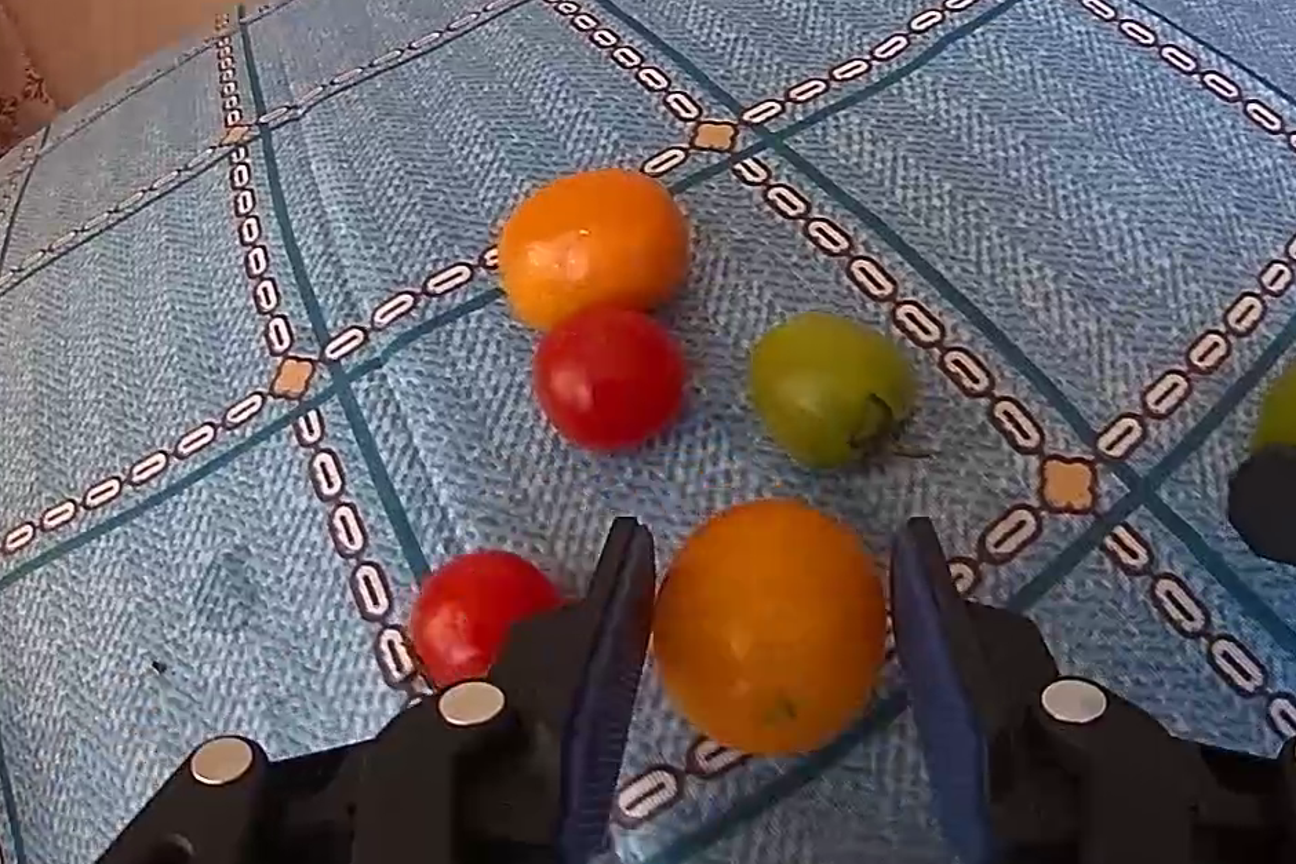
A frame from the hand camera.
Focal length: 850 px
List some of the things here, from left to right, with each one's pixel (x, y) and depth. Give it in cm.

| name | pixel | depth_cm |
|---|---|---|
| red cherry tomato | [462, 615] | 12.5 |
| red cherry tomato | [607, 379] | 15.3 |

